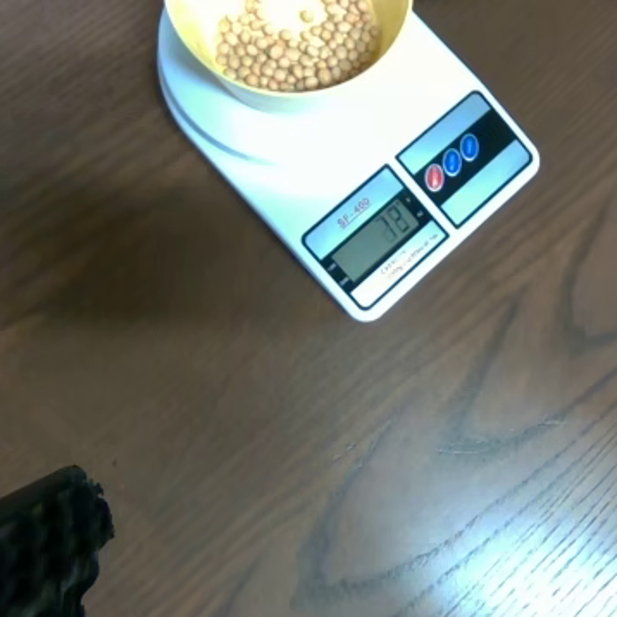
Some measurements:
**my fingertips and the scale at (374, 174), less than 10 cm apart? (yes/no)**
No

